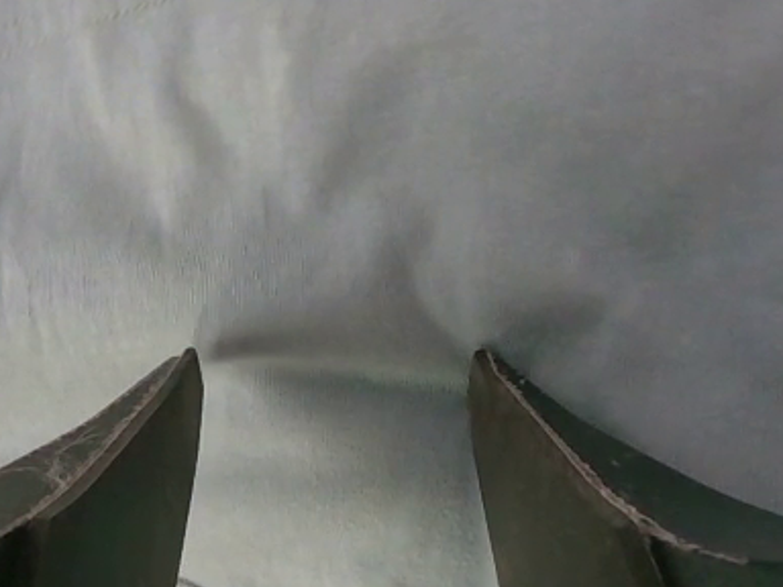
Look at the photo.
remaining end effector advance to the cloth at 341,84 (meters): 0.047
